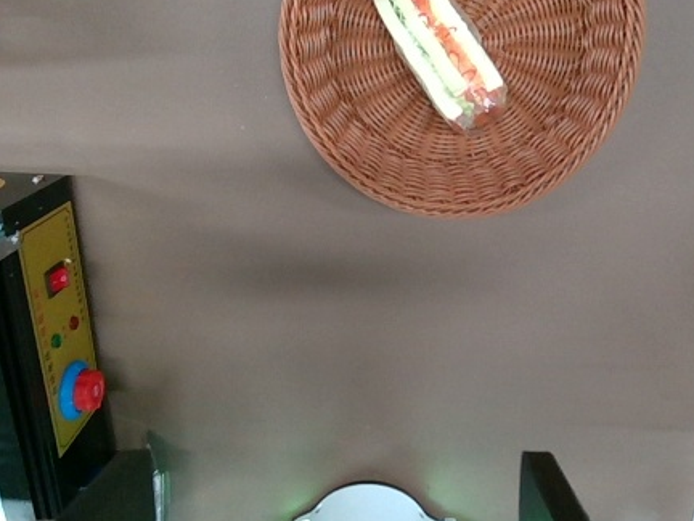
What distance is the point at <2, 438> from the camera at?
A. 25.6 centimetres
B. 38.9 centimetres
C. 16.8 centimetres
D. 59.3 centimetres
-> D
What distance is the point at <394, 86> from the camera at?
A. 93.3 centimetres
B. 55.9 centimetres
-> B
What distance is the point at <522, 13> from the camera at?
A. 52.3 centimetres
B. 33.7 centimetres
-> A
